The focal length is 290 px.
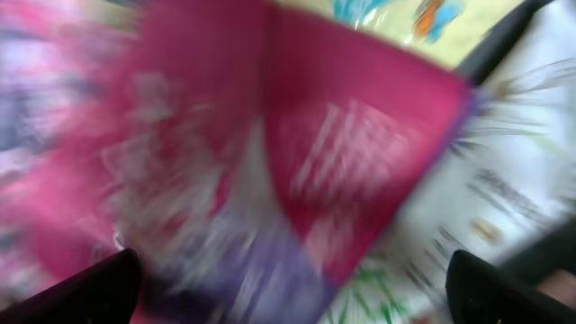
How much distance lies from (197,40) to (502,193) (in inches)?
5.40

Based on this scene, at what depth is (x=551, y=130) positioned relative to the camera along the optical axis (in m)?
0.12

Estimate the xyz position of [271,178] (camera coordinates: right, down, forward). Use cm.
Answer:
(-0.7, 0.6, 11.8)

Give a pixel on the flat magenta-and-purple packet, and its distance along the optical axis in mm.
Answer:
(270, 180), 118 mm

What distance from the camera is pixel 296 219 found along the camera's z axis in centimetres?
11.7

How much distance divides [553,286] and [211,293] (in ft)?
0.48

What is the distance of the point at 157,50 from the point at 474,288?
0.422ft

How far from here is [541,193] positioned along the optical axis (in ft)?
0.39

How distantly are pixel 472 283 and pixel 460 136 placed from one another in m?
0.07

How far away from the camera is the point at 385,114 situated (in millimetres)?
112

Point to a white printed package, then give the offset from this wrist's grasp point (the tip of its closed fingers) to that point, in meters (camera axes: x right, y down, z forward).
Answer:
(504, 198), offset (0.090, -0.019, 0.024)

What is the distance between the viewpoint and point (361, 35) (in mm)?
115

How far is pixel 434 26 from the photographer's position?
0.11 meters

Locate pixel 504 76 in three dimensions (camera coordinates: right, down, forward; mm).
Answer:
(88, -36, 118)

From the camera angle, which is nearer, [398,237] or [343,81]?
[343,81]

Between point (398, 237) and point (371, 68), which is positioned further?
point (398, 237)

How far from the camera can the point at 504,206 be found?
0.391ft

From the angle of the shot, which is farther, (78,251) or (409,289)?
(409,289)

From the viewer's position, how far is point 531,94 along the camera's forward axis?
115mm
